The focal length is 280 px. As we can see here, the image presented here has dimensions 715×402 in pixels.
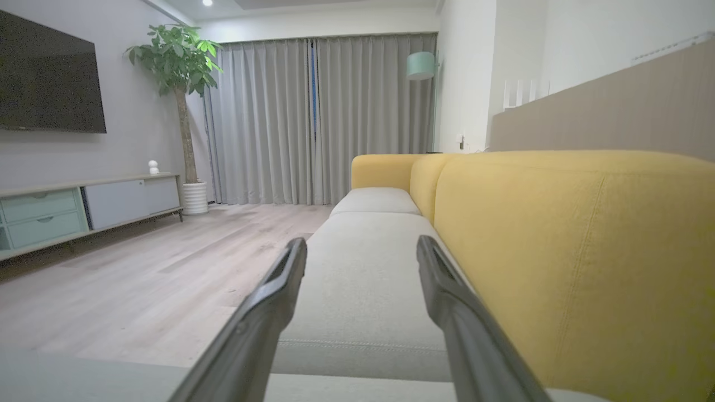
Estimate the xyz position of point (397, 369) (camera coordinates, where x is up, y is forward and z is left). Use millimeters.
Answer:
(-260, 486, -69)

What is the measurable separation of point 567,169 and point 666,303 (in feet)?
0.81

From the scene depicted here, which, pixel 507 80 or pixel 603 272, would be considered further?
pixel 507 80

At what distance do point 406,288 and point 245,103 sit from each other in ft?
11.80

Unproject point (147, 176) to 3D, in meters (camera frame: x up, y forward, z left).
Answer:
(0.400, 2.302, 1.789)

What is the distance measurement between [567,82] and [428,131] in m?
2.13

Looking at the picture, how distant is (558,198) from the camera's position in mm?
454

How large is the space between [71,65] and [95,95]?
246 millimetres

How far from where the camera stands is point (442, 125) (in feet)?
8.95

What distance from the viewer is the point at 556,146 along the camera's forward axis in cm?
93.9

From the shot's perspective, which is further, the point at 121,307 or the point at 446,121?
the point at 446,121

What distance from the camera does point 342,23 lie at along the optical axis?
3084mm

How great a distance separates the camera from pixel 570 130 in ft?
2.84

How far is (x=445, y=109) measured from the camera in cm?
263.5

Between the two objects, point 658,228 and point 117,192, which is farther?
point 117,192

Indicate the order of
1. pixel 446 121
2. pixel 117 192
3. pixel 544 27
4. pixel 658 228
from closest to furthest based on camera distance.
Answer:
pixel 658 228
pixel 544 27
pixel 117 192
pixel 446 121

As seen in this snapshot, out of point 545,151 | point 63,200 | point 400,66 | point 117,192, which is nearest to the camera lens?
point 545,151

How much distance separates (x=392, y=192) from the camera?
7.246ft

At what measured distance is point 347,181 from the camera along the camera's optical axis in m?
3.55

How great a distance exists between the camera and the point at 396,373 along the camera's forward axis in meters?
0.48

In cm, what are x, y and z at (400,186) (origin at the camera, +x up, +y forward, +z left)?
(34.8, 262.5, -40.0)

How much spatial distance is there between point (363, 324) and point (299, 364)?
0.453ft

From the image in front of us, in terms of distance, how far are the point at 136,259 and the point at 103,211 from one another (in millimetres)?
515
